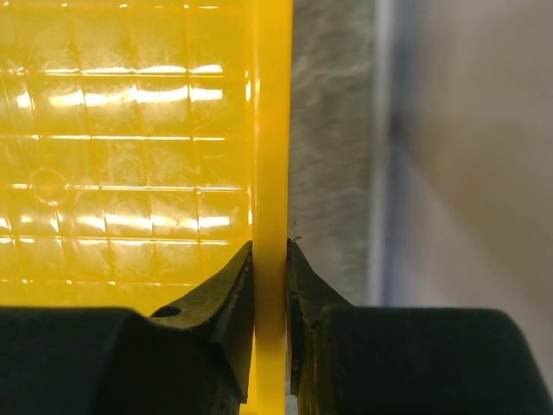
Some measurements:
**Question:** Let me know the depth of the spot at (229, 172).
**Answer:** Approximately 6.9 in.

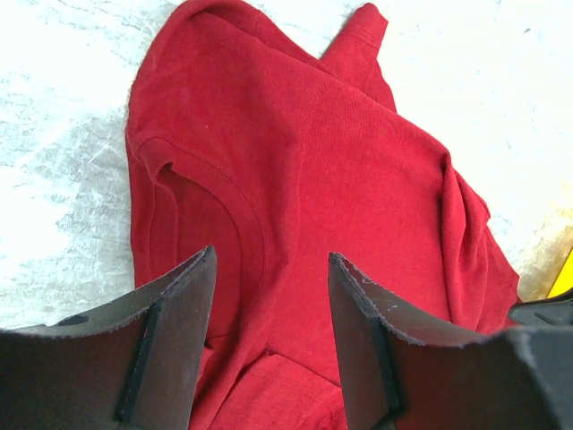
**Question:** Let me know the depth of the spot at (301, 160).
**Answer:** Approximately 10.6 in.

